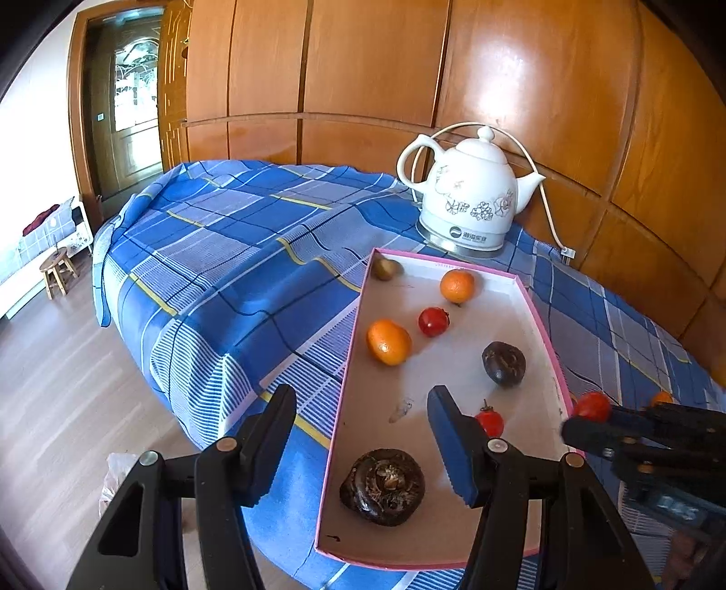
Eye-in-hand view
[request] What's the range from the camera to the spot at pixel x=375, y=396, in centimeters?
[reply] 20.8cm.
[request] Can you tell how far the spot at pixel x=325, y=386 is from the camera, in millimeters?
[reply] 212mm.
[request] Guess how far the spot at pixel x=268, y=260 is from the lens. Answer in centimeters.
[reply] 31.2cm.
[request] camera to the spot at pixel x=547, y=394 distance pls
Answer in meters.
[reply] 0.209m.
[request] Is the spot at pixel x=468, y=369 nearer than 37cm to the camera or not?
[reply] Yes.
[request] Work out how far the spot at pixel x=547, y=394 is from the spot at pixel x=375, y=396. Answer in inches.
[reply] 6.4in.
